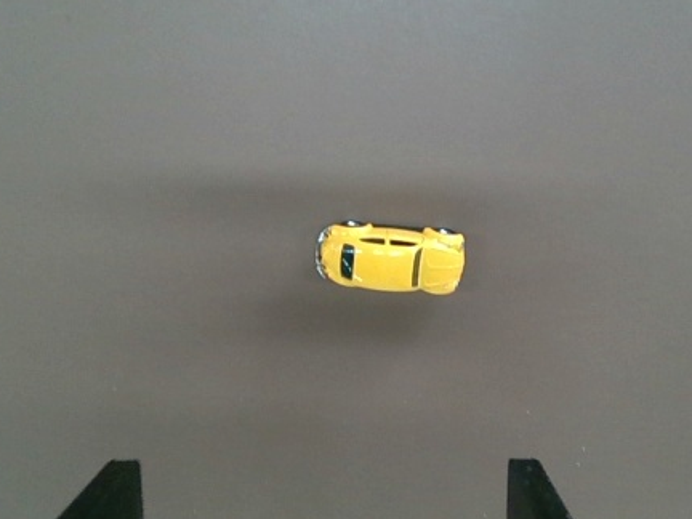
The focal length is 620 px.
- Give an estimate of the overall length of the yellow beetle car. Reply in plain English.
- Around 0.109 metres, longest side.
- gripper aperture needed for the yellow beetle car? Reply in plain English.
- My estimate is 0.047 metres.
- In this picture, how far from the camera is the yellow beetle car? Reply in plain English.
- Its depth is about 0.440 metres.
